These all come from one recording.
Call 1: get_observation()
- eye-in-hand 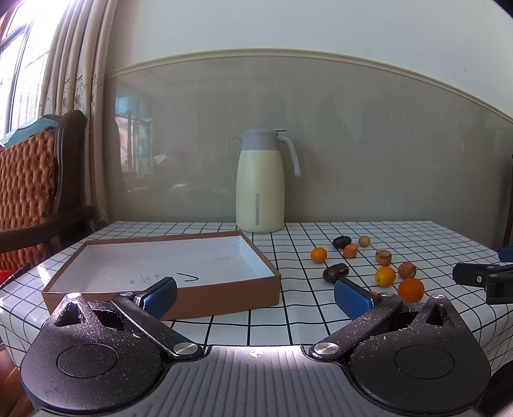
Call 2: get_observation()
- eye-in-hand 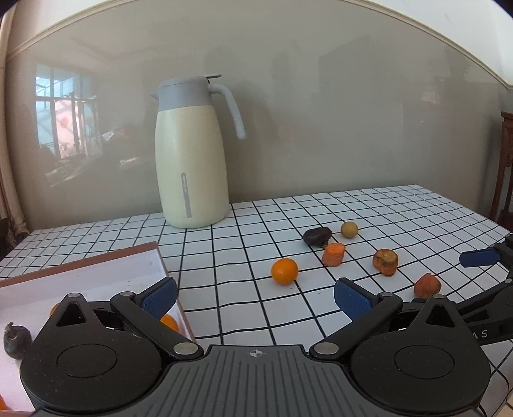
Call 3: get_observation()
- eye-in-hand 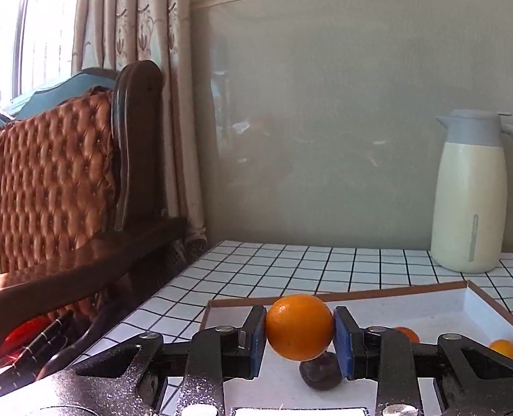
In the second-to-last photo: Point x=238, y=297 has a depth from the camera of 10.3 inches.
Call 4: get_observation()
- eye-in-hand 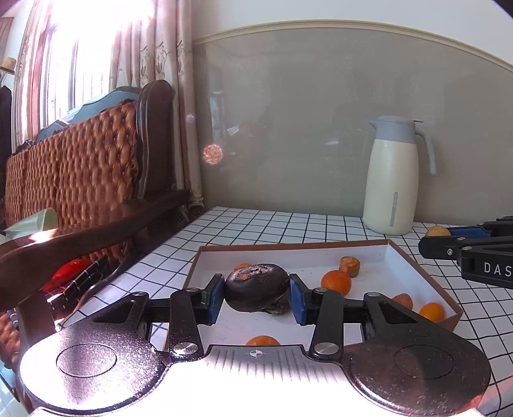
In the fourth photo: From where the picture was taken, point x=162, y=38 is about 21.6 inches away.
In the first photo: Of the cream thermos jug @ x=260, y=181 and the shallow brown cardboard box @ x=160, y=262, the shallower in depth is the shallow brown cardboard box.
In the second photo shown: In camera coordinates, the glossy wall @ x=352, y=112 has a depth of 21.0 inches.
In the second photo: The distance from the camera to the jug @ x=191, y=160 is 15.0 inches.
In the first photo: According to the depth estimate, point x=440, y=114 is 26.0 inches from the camera.
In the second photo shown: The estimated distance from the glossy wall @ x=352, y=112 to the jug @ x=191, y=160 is 16.8 inches.
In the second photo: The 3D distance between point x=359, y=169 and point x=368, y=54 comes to 13.1 inches.
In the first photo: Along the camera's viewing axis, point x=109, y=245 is 16.4 inches out.
